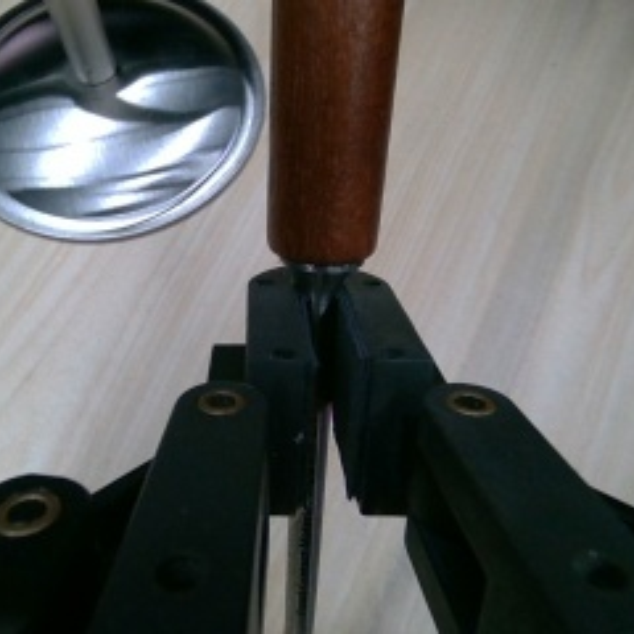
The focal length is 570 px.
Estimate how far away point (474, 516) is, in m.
0.061
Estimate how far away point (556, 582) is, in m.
0.048
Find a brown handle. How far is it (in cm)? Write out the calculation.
Position in the image: (334, 35)
Opposite edges: (272, 131), (386, 134)
Apparent size = √((386 − 272)² + (134 − 131)²) = 114 px
Physical size ≈ 1.8 cm
Depth = focal length × physical size / apparent size = 570 × 1.8 / 114 = 9.0 cm
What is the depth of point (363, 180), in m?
0.092
